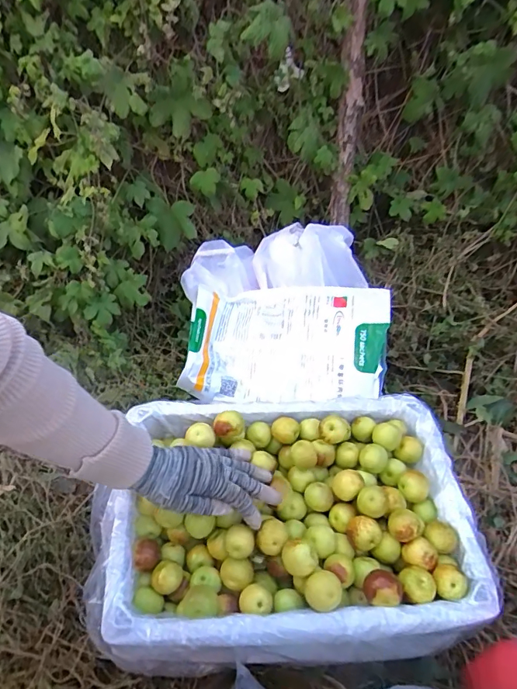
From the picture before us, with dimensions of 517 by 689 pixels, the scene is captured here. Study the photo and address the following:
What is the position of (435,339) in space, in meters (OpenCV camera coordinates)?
(0.413, -0.010, 1.075)

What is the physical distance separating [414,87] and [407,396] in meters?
0.743

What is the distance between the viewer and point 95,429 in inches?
16.81

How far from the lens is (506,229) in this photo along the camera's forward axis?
3.545 feet

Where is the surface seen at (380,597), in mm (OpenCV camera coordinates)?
(129, 269, 468)

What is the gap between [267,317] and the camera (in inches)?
37.44

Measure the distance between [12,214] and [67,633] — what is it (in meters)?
0.754

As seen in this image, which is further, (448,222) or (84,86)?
(448,222)

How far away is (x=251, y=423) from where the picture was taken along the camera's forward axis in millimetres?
637

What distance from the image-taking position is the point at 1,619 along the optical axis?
55.7 cm

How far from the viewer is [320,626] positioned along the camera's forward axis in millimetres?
450

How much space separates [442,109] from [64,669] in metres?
1.229

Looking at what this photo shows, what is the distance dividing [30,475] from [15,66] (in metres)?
0.751

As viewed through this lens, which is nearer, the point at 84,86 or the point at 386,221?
the point at 84,86

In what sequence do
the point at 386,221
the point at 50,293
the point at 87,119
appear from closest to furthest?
the point at 87,119
the point at 50,293
the point at 386,221

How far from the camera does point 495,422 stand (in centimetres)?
96.3

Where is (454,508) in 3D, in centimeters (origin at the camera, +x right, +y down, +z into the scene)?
(24.2, 20.3, 55.3)

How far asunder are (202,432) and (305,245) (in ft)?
1.832

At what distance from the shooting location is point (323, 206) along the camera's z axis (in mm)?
1144

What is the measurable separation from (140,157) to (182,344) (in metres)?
0.444

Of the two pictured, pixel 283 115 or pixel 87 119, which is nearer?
pixel 87 119

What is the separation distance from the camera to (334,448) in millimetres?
610

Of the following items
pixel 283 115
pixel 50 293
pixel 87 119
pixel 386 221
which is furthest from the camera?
pixel 386 221
